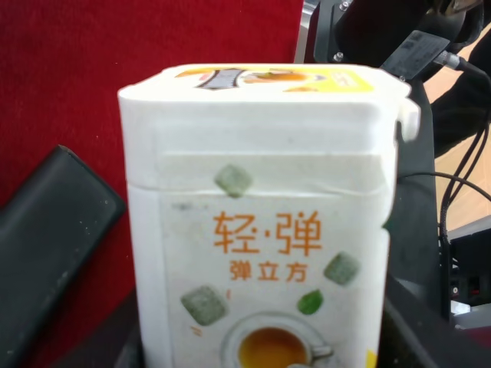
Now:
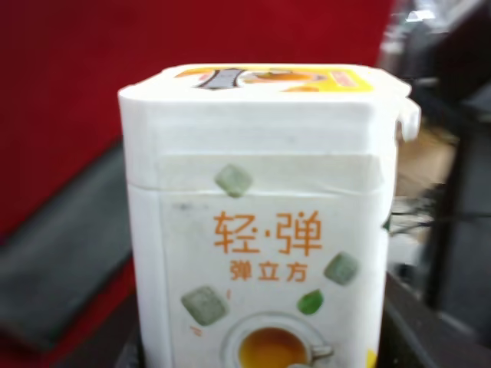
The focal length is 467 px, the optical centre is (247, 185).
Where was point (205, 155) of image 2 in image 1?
moved
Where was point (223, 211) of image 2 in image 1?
moved
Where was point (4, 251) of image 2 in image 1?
out of view
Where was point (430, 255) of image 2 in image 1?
hidden
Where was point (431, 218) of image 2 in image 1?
hidden
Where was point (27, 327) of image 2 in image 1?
out of view
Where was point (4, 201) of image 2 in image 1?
out of view
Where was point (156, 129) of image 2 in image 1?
moved
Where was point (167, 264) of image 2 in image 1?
moved
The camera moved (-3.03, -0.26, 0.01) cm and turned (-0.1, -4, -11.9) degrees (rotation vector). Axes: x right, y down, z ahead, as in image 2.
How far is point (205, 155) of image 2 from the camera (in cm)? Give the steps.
Match in image 1: it moved, so can't triangulate
Depth by eye ≈ 6.9 cm
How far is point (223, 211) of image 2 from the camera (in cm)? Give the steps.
Match in image 1: it moved, so can't triangulate
Depth by eye ≈ 7.1 cm
